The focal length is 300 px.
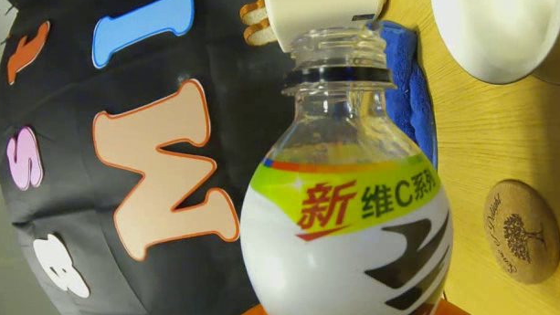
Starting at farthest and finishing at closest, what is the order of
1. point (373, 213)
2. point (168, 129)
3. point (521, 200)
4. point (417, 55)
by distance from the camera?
1. point (168, 129)
2. point (417, 55)
3. point (521, 200)
4. point (373, 213)

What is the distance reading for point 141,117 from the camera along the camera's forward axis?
616mm

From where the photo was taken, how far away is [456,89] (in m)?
0.248

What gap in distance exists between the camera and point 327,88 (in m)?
0.080

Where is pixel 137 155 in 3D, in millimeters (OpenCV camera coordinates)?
(-332, -8, 619)

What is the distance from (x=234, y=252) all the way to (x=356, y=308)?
0.624 meters

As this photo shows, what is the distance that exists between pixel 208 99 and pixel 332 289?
0.607m

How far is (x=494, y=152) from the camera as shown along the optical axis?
204 millimetres

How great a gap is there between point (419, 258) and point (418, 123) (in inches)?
12.23

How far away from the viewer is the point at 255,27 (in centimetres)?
48.2

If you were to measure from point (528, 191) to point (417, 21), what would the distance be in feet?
0.839

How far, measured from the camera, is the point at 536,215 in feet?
0.496

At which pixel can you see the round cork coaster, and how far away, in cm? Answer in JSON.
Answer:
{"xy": [522, 231], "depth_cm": 17.1}

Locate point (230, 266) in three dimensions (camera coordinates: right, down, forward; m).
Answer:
(-0.129, 0.283, 0.642)

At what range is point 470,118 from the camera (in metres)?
0.234

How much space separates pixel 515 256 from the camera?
18.4 centimetres

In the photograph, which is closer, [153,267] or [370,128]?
[370,128]

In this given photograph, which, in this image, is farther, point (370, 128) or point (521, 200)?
point (521, 200)
